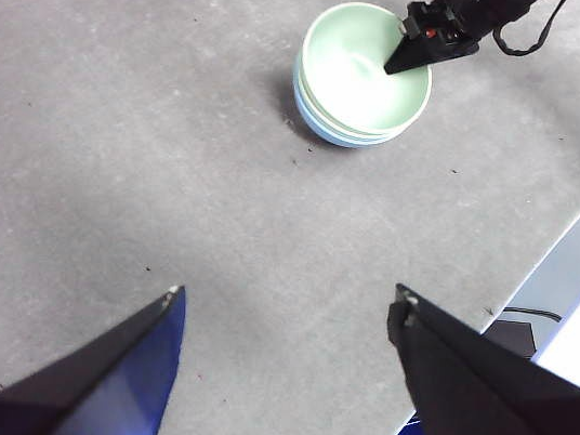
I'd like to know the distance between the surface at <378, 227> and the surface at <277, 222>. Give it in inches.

Approximately 4.2 inches

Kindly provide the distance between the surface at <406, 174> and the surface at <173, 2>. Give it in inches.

Approximately 15.0 inches

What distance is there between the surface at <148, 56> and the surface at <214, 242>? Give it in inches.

Approximately 10.4 inches

